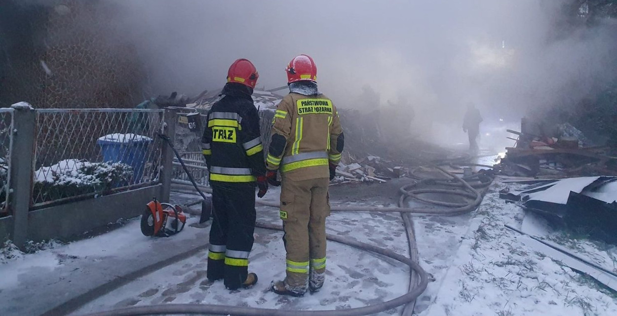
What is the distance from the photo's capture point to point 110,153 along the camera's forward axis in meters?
4.80

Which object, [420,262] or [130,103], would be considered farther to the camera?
[130,103]

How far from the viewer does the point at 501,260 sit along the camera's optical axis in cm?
402

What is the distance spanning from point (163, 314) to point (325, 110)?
6.27 feet

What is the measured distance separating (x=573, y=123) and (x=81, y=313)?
1250 centimetres

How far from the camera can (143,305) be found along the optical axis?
2811 mm

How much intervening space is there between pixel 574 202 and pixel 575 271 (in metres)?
1.55

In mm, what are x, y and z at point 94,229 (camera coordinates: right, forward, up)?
(-2390, 4406, -797)

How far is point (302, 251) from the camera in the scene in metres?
3.11

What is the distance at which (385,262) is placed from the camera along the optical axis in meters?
3.95

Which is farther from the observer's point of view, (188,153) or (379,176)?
(379,176)

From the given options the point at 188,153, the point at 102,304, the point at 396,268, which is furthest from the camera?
the point at 188,153

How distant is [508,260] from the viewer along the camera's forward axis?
398 cm

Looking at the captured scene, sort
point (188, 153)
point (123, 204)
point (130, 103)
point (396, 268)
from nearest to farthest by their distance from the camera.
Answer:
point (396, 268) → point (123, 204) → point (188, 153) → point (130, 103)

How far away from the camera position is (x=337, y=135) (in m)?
3.37

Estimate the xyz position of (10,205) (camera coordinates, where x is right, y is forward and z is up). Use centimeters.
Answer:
(-271, 358, -43)

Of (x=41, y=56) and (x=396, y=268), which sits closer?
(x=396, y=268)

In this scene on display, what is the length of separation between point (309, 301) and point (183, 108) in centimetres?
380

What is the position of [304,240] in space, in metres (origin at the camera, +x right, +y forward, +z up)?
(-0.03, 3.11, -0.65)

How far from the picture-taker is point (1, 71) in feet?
23.4

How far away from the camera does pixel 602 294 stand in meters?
3.40

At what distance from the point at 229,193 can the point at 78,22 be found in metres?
6.81

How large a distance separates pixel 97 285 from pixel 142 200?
6.24ft
